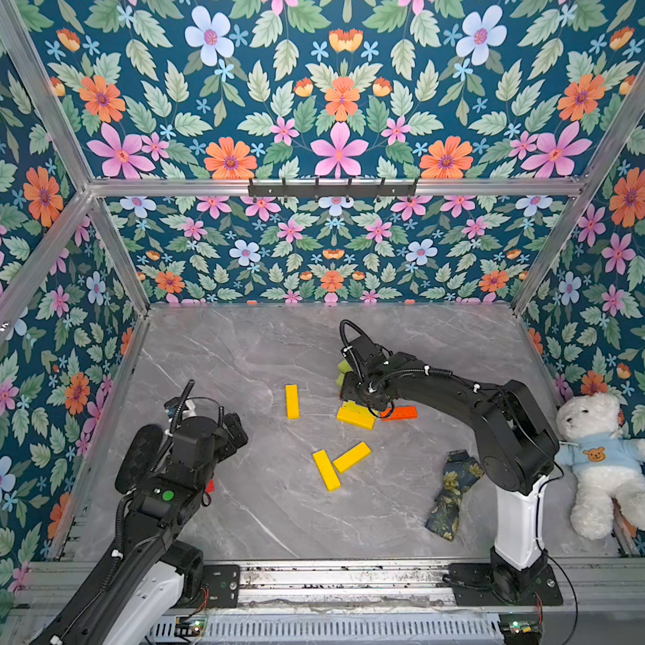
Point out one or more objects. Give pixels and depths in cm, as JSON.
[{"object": "camouflage cloth pouch", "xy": [443, 518], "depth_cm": 80.5}]
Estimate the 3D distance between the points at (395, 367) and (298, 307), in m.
0.593
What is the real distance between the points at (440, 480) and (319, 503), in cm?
27.7
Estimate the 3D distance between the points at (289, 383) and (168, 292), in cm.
50.8
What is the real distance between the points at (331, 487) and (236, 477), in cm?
21.7
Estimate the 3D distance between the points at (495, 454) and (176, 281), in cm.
99.7
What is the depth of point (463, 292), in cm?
123.7
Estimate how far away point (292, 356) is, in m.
1.108
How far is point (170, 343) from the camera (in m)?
1.136
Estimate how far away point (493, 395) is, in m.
0.554
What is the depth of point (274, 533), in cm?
81.9
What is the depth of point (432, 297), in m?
1.248
